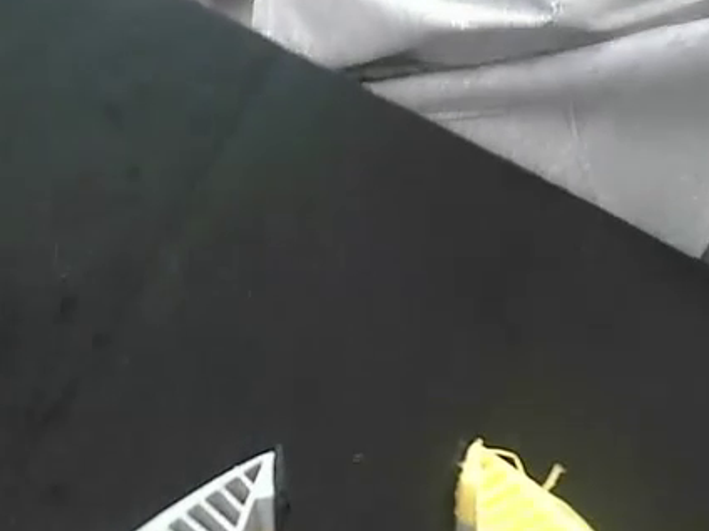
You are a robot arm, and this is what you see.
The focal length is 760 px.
**Question:** Compute the depth of point (x=156, y=99) in camera coordinates. Answer in centimetres. Reply in plain English.
**Answer:** The scene depth at point (x=156, y=99) is 34.9 cm.

**Question:** Compute the depth of point (x=139, y=101) in camera coordinates. Answer in centimetres. Reply in plain English.
**Answer:** The scene depth at point (x=139, y=101) is 34.5 cm.

**Question:** Compute the depth of point (x=246, y=217) in camera coordinates. Answer in centimetres. Reply in plain English.
**Answer:** The scene depth at point (x=246, y=217) is 33.6 cm.

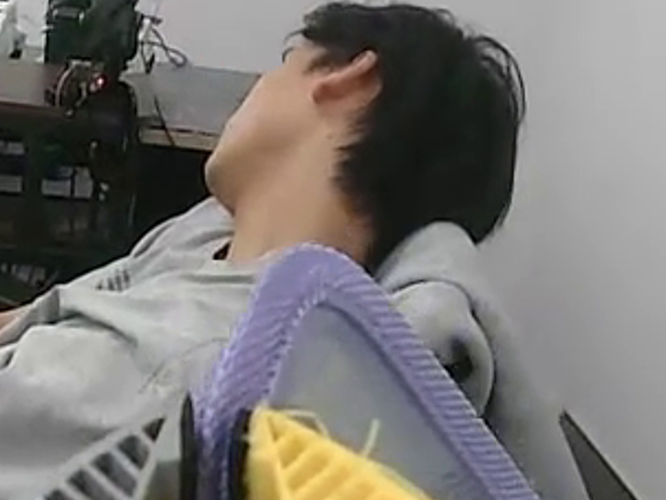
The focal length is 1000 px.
**Question:** Compute the depth of point (x=219, y=36) in camera coordinates. Answer in centimetres. Reply in plain English.
**Answer:** The scene depth at point (x=219, y=36) is 236.2 cm.

**Question:** Compute the depth of point (x=20, y=223) in camera coordinates. Answer in centimetres. Reply in plain English.
**Answer:** The scene depth at point (x=20, y=223) is 160.4 cm.

**Question:** Compute the depth of point (x=27, y=450) in camera coordinates. Answer in centimetres. Reply in plain English.
**Answer:** The scene depth at point (x=27, y=450) is 60.5 cm.

